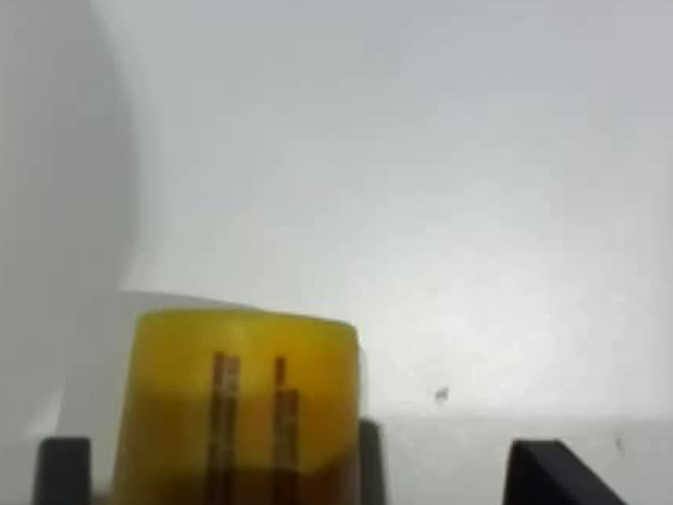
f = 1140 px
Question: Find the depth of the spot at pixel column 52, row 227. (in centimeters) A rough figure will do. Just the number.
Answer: 21

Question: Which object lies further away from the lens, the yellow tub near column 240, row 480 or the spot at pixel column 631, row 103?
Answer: spot at pixel column 631, row 103

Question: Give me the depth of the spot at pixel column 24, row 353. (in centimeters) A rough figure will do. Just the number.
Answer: 20

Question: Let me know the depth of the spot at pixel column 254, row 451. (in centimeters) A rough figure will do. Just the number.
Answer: 17

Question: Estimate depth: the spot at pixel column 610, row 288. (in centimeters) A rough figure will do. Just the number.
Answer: 23

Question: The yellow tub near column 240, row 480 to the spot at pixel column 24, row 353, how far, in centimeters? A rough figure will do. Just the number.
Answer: 6

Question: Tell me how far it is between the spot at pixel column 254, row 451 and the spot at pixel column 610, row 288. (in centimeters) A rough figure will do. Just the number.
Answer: 9

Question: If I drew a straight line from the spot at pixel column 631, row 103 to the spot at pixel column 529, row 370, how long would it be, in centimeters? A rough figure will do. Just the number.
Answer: 5

